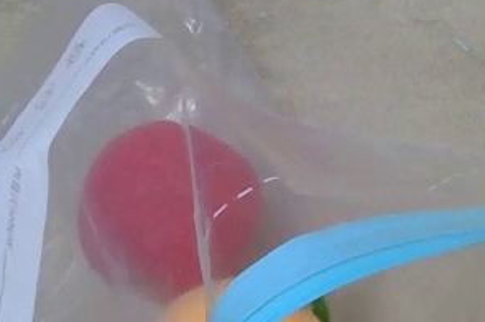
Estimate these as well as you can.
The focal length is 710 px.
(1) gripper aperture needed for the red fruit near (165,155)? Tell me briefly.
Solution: Around 3.0 in across.
